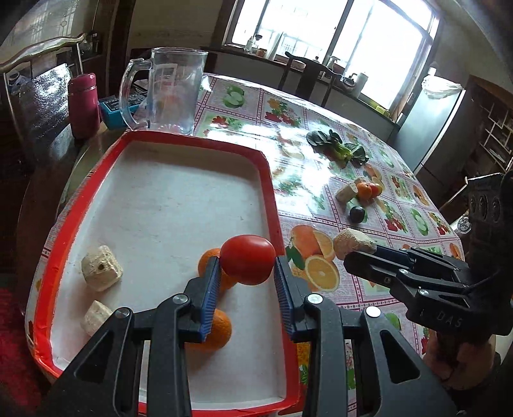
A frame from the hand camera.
If an ultrasonic sensor beside the lens pinged both, which echo would return last: the dark fruit located at (x=357, y=213) or the red tomato located at (x=246, y=257)? the dark fruit
Which word wrongly describes where the red tomato located at (x=246, y=257) is relative to the dark fruit located at (x=357, y=213), left or right? right
If the robot was trying to centre the red-rimmed white tray located at (x=163, y=199), did its aim overshoot to the left? no
To stack the dark fruit located at (x=357, y=213) on top of the red tomato located at (x=246, y=257), which way across the picture must the dark fruit located at (x=357, y=213) be moved, left or right? left
Consider two claims. First: the red tomato located at (x=246, y=257) is farther from the lens than the dark fruit located at (x=357, y=213). Second: the dark fruit located at (x=357, y=213) is farther from the lens than the red tomato located at (x=246, y=257). Which one is correct, the first claim or the second claim? the second claim
